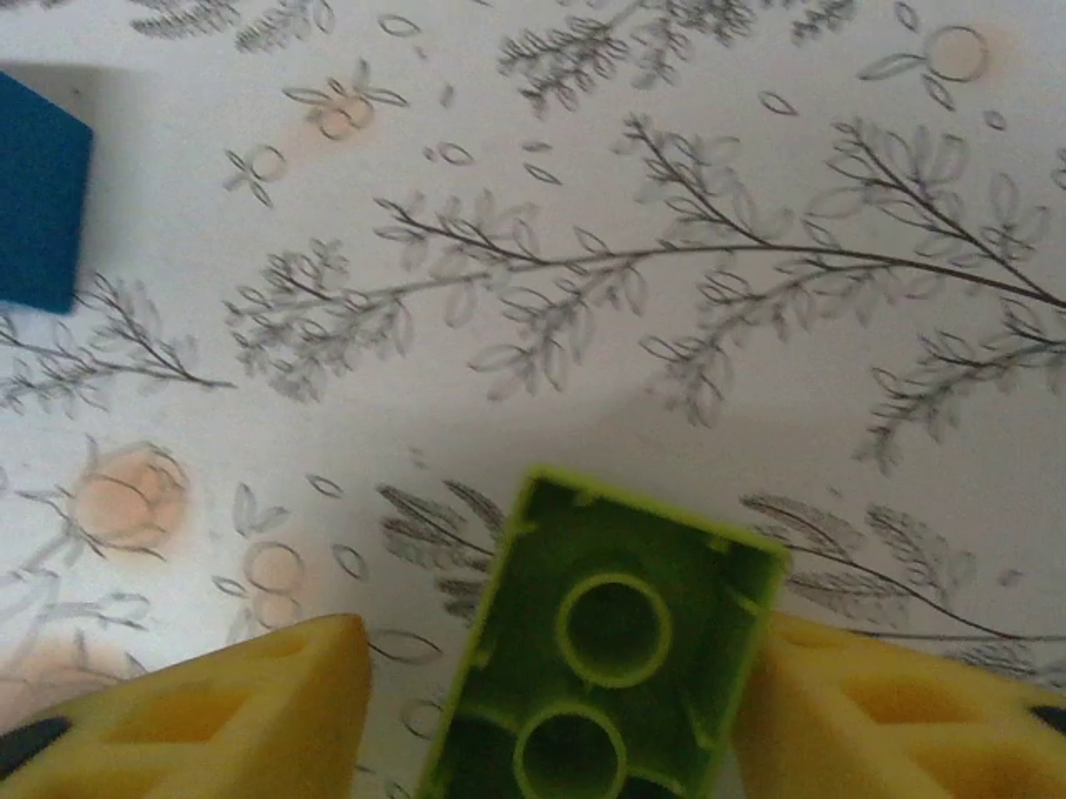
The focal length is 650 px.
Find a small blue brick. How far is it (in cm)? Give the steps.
Position in the image: (45, 145)
Edge pixels: (45, 100), (45, 308)
Span in pixels = 308 − 100 = 208 px
True span ≈ 3.1 cm
Distance = focal length × true span ÷ span in pixels = 650 × 3.1 ÷ 208 = 9.7 cm
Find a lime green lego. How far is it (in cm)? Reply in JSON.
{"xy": [623, 615], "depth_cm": 8.5}
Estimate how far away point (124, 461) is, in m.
0.102
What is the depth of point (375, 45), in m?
0.104
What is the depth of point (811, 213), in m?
0.098
